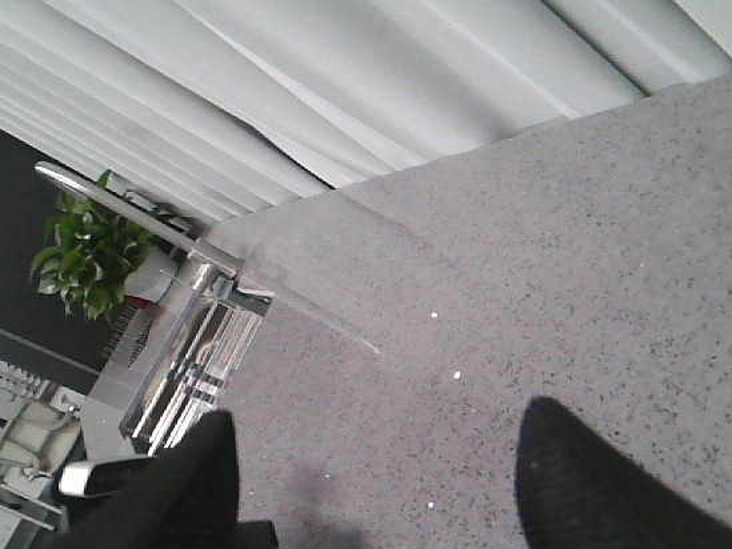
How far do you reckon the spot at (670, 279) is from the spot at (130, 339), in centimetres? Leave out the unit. 163.5
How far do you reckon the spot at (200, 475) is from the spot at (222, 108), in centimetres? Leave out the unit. 93.1
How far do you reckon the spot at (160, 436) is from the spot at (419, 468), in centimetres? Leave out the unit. 76.4
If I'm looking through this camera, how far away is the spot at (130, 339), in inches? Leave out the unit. 70.0
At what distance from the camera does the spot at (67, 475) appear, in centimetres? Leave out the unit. 48.1
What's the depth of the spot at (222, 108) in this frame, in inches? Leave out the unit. 37.9
